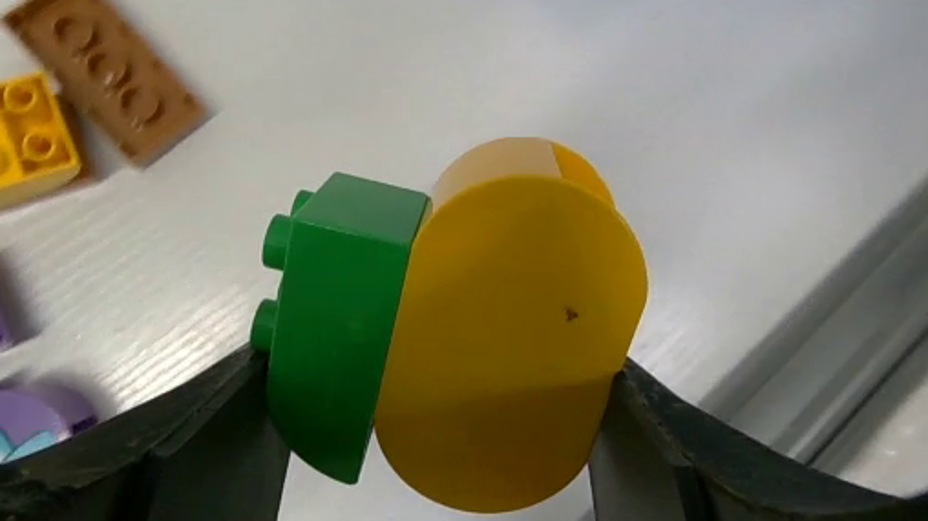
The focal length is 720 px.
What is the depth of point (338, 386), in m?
0.121
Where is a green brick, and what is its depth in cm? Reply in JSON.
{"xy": [340, 251], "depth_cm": 11.3}
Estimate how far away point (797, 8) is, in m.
0.324
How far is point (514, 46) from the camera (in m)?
0.289
